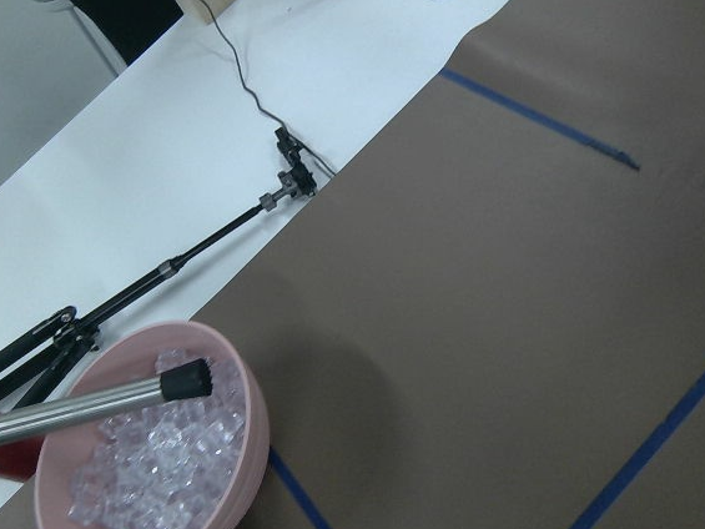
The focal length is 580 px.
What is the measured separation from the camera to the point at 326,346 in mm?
540

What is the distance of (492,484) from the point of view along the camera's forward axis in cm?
43.1

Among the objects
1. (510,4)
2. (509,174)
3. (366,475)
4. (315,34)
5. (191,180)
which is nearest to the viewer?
(366,475)

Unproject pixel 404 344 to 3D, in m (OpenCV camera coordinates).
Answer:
(0.046, 0.071, 0.511)

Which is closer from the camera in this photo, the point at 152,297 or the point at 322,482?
the point at 322,482

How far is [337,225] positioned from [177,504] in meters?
0.298

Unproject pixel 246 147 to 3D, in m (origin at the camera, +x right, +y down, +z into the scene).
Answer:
(-0.132, -0.146, 0.731)

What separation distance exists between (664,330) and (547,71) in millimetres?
297

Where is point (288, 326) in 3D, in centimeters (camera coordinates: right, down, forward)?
(-6.2, 6.0, 56.4)

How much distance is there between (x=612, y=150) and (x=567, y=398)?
9.26 inches

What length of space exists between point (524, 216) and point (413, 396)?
0.628ft

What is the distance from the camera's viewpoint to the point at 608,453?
1.351 ft

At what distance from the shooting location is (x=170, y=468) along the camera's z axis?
46.2cm

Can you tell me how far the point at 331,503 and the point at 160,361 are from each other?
190 mm

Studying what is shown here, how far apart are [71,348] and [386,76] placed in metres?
0.484

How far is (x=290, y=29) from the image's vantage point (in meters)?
0.816

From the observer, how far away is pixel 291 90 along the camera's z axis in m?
0.752

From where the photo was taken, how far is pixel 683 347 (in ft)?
1.398

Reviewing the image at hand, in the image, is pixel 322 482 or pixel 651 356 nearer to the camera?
pixel 651 356

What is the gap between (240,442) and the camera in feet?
1.496

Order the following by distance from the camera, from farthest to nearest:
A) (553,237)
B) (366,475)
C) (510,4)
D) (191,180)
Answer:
(191,180), (510,4), (553,237), (366,475)

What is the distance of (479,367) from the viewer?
477mm

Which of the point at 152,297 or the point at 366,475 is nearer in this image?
the point at 366,475
